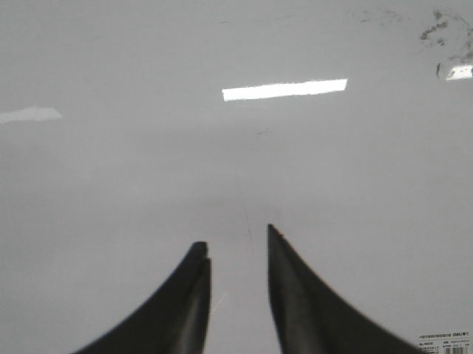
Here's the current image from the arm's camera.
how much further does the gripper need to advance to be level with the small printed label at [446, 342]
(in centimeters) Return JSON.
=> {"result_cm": 18.2}
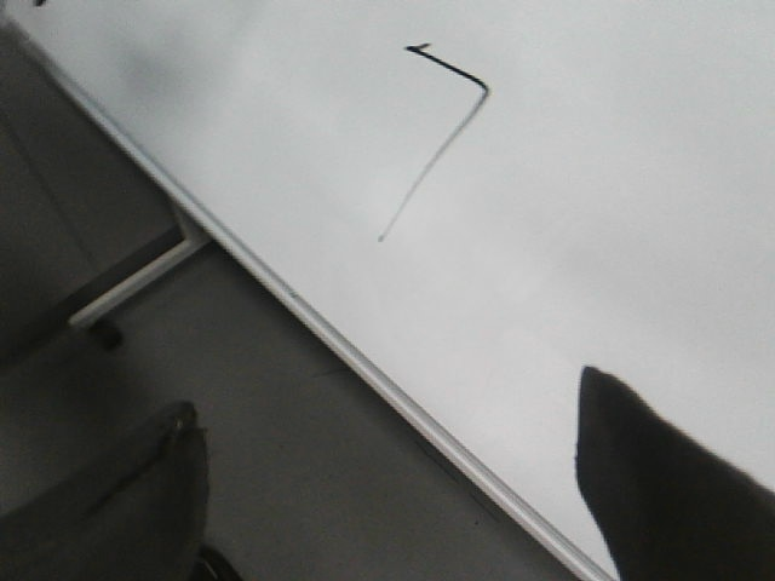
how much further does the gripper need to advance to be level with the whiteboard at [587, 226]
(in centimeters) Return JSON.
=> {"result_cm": 24.2}
